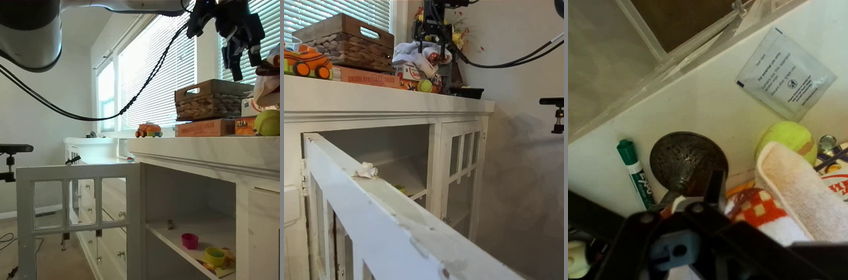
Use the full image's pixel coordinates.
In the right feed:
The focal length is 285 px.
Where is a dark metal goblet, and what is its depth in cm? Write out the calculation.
Pixel: (687, 161)
Edges: (652, 172), (727, 164)
Apparent size = √((727 - 652)² + (172 - 164)²) = 75 px
True size ≈ 9.1 cm
Distance = focal length × true size / apparent size = 285 × 9.1 / 75 = 34.6 cm
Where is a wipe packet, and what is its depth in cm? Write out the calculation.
Pixel: (787, 74)
Edges: (753, 53), (815, 103)
Apparent size = √((815 - 753)² + (103 - 53)²) = 80 px
True size ≈ 8.0 cm
Distance = focal length × true size / apparent size = 285 × 8.0 / 80 = 28.5 cm
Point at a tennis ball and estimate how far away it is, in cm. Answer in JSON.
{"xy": [788, 135], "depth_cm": 25.4}
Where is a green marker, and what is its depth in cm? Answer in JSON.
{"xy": [634, 172], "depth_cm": 32.9}
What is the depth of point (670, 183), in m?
0.309
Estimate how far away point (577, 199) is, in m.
0.363
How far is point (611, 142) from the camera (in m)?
0.328
